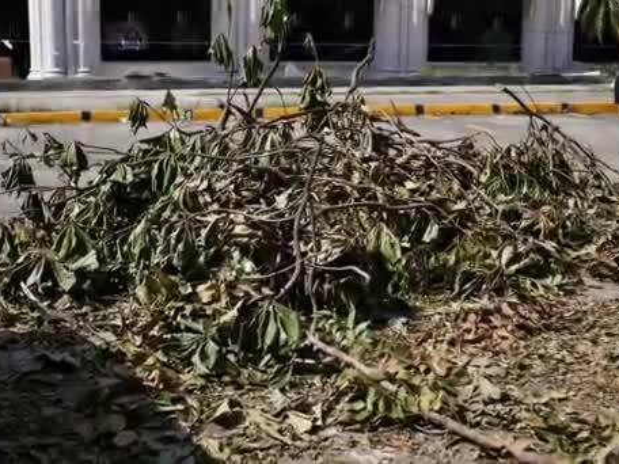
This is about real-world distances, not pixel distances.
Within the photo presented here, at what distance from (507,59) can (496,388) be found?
75.7 feet

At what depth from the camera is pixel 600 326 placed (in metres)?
6.01

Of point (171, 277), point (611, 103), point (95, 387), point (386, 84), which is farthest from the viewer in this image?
point (386, 84)

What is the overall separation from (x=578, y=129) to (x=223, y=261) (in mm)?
11497

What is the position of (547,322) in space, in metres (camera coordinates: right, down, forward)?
(1.26, 0.48, 6.00)

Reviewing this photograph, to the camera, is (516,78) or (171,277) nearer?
(171,277)

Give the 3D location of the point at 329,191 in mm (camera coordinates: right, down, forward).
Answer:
(115, -234, 6660)

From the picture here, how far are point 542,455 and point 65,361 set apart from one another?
227 cm

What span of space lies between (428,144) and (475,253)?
4.03ft

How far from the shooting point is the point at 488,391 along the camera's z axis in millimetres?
4877

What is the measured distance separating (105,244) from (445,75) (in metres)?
19.7

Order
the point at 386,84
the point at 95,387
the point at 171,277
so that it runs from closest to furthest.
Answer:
1. the point at 95,387
2. the point at 171,277
3. the point at 386,84

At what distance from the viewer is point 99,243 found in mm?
6476

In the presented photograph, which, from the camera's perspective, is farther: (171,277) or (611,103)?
(611,103)

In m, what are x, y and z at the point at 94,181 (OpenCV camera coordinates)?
(-1.36, -0.32, 7.21)

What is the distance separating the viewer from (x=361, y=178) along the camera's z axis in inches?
270

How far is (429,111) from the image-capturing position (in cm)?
1882

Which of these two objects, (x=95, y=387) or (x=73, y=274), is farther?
(x=73, y=274)

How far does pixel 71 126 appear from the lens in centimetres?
1691

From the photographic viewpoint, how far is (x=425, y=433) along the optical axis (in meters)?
4.61

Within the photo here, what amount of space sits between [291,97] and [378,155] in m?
12.9

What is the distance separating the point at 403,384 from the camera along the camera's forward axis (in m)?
4.74

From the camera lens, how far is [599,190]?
27.4 feet
